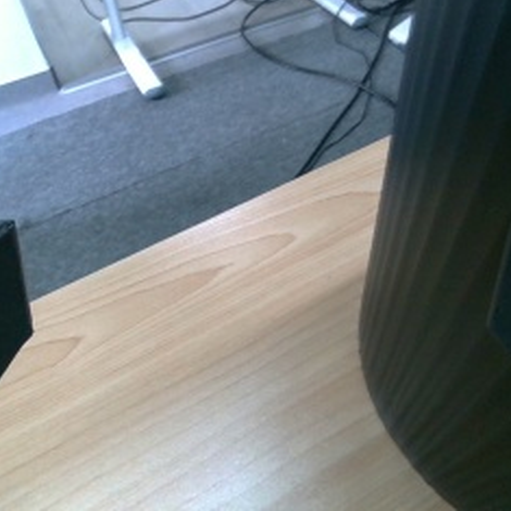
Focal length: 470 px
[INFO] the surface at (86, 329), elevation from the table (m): 0.00
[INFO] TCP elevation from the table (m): 0.14
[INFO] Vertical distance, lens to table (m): 0.24
